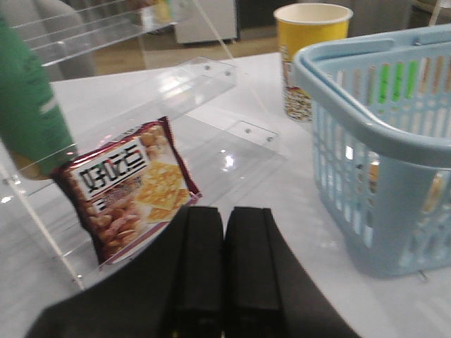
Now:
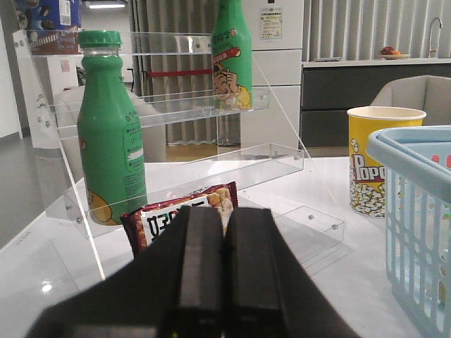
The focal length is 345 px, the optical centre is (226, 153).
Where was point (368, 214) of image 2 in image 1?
[300, 119]
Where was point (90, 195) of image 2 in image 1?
[11, 154]
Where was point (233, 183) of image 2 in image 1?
[165, 118]
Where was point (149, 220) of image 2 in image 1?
[81, 174]
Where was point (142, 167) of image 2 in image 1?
[60, 118]
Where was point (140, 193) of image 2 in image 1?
[65, 144]
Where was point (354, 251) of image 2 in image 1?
[287, 160]
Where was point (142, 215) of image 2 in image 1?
[73, 171]
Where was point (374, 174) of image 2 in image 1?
hidden
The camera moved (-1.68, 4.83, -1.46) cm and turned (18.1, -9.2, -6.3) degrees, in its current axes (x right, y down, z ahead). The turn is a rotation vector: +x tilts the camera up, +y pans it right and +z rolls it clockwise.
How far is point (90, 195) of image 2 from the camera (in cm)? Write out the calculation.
Same point in image 1: (11, 154)
Lens distortion: small
Without the rotation = (11, 154) rotated by (-18.1, 9.2, 6.3) degrees = (70, 242)
Shift in y = 242 - 195 = 47 px
Pixels from centre = 242 - 153 = 89 px
Depth = (focal length * move down - pixels from centre * move ahead) / shift = (345 * 4.83 - 89 * (-1.46)) / 47 = (1666.35 - (-129.94)) / 47 = 1796.29 / 47 = 38.2 cm
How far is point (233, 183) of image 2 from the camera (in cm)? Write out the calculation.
Same point in image 1: (165, 118)
Lens distortion: small
Without the rotation = (165, 118) rotated by (-18.1, 9.2, 6.3) degrees = (219, 224)
Shift in y = 224 - 183 = 41 px
Pixels from centre = 224 - 153 = 71 px
Depth = (focal length * move down - pixels from centre * move ahead) / shift = (345 * 4.83 - 71 * (-1.46)) / 41 = (1666.35 - (-103.66)) / 41 = 1770.01 / 41 = 43.2 cm
